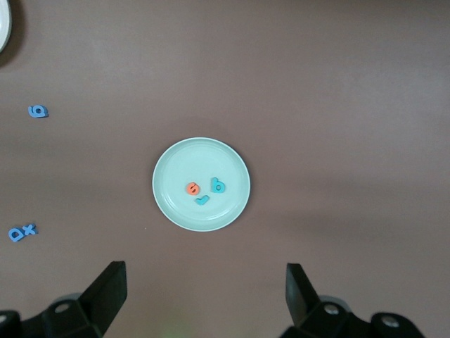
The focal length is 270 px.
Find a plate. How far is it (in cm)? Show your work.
Pixel: (200, 182)
Opposite edges: (152, 184), (249, 184)
Size in the image = 249 - 152 = 97 px
True size ~ 19.9 cm
Depth = focal length * true size / size in the image = 270 * 19.9 / 97 = 55.4 cm
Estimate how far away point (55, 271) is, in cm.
64.0
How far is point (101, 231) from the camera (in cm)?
61.2
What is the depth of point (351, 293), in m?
0.623
